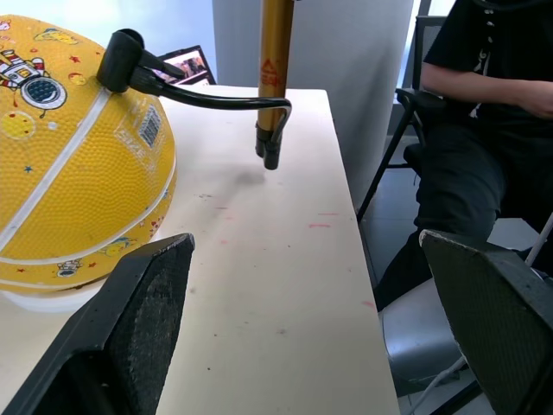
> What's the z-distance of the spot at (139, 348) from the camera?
I'd say 65 mm.
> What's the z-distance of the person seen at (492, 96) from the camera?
I'd say 841 mm.
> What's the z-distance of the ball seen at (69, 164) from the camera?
I'd say 166 mm.
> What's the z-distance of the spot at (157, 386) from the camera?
I'd say 73 mm.
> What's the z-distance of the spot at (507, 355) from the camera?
I'd say 67 mm.
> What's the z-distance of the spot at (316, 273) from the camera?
I'd say 257 mm.
